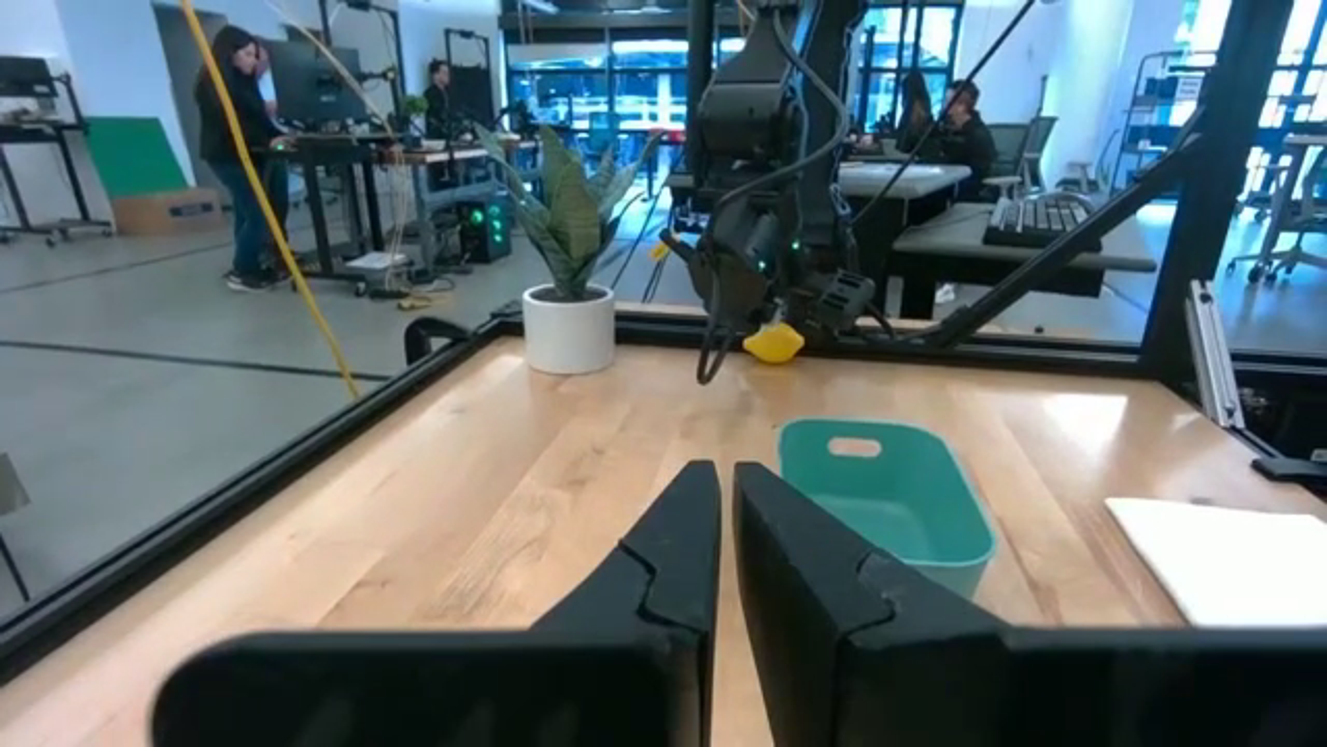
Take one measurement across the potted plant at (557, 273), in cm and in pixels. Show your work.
True size ~ 21.7 cm
Edges: (550, 372), (566, 149)
Apparent size = sqrt((566 - 550)**2 + (372 - 149)**2) = 224 px
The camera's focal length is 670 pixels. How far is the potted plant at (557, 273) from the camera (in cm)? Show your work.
Depth = focal length * true size / apparent size = 670 * 21.7 / 224 = 64.9 cm
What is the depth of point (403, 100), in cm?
391.4
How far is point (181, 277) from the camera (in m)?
4.489
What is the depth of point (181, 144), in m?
5.208
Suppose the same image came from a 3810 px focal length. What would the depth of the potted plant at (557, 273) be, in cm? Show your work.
Depth = focal length * true size / apparent size = 3810 * 21.7 / 224 = 369.1 cm
